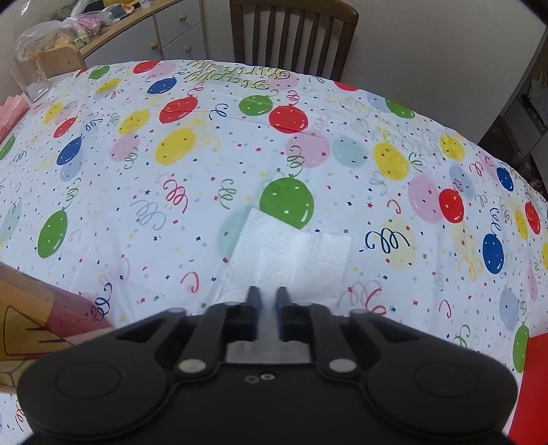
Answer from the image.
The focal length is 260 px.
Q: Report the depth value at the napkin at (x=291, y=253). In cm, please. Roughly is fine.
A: 18 centimetres
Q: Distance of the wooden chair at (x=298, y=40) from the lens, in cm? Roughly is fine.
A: 69 centimetres
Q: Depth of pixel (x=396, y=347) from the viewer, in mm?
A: 65 millimetres
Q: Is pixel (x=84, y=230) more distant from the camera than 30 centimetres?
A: no
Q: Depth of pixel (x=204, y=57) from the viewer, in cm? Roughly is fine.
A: 82 centimetres
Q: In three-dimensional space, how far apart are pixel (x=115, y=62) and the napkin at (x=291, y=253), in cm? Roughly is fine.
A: 61 centimetres
